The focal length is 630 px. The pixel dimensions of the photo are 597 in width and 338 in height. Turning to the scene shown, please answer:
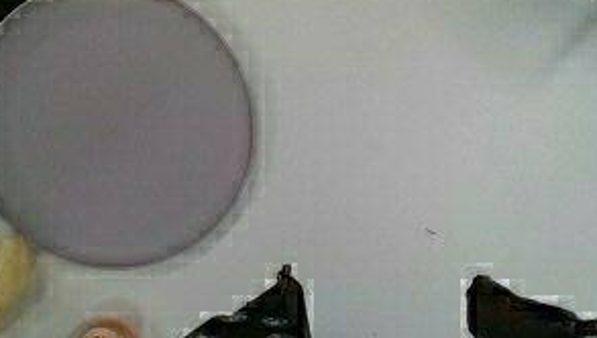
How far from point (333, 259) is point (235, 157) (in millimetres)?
118

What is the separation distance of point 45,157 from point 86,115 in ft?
0.153

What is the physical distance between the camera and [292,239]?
522mm

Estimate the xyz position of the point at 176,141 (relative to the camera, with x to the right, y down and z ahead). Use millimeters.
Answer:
(-99, -22, 504)

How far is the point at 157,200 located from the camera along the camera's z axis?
50.1 cm

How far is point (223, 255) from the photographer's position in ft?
1.694

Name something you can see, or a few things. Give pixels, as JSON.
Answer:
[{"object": "lilac plate", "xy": [109, 121]}]

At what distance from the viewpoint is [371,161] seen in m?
0.531

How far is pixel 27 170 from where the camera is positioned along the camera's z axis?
486mm

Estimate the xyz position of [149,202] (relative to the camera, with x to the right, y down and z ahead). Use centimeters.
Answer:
(-12.0, 2.7, 50.0)

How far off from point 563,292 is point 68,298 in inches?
16.38

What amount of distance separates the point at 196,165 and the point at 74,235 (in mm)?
112

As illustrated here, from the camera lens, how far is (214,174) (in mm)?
507

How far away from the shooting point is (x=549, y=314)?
14.1cm

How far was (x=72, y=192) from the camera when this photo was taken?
19.35 inches
